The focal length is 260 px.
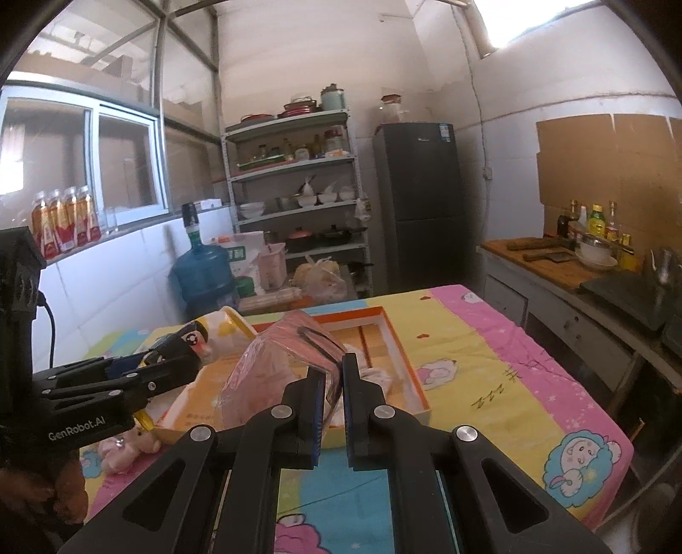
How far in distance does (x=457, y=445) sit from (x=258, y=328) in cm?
39.1

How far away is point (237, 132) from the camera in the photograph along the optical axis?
5.431 feet

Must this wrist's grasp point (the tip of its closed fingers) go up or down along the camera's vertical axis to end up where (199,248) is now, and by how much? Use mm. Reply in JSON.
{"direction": "up", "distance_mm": 224}

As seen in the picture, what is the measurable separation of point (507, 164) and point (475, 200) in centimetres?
50.9

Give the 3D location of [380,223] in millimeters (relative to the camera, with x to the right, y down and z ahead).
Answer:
(385, -594, 2211)

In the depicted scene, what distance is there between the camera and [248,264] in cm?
137.9

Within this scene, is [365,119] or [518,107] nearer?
[518,107]

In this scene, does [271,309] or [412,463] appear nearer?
[412,463]

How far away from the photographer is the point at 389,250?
2107mm

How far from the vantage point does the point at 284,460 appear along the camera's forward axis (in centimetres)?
6.6

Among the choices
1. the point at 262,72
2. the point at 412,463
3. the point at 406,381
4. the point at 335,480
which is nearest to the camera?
the point at 412,463

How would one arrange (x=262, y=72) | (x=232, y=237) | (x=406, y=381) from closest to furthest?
(x=406, y=381) < (x=232, y=237) < (x=262, y=72)

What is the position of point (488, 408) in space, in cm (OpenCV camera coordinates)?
(16.1, 12.3, 22.2)

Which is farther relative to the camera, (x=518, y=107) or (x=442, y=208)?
(x=442, y=208)

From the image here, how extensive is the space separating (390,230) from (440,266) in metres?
0.477

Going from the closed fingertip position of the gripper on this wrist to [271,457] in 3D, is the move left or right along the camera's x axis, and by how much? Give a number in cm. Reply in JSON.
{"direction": "left", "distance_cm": 1.9}

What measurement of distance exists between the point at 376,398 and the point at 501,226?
1.931 meters

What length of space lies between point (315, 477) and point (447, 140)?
2000 mm

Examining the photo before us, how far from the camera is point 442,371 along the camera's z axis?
29.4 centimetres

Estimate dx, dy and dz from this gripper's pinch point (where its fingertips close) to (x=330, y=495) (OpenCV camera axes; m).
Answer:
(-0.005, 0.134, 0.042)

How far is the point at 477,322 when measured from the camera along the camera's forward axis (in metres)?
0.375

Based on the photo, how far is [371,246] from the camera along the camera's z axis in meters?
2.287

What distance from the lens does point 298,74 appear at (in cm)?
177.9

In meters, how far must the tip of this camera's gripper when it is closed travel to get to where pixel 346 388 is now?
0.036

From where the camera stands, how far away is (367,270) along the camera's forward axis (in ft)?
6.879

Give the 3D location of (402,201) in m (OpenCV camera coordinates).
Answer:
(0.469, -0.634, 1.742)

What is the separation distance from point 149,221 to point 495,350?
1.232 metres
